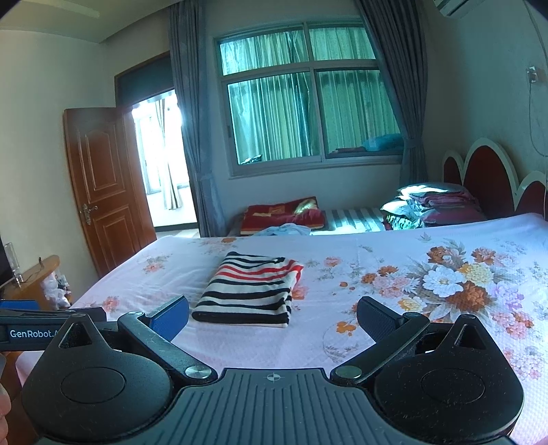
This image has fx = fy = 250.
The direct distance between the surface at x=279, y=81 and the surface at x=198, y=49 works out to eighty-five centimetres.
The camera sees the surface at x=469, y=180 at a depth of one hundred forty-seven centimetres.
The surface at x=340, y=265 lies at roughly seventy-two centimetres from the camera.
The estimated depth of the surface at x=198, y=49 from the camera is one hundred eighty centimetres.
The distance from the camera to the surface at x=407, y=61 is one hundred sixty-two centimetres.
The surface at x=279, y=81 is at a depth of two hundred ten centimetres.
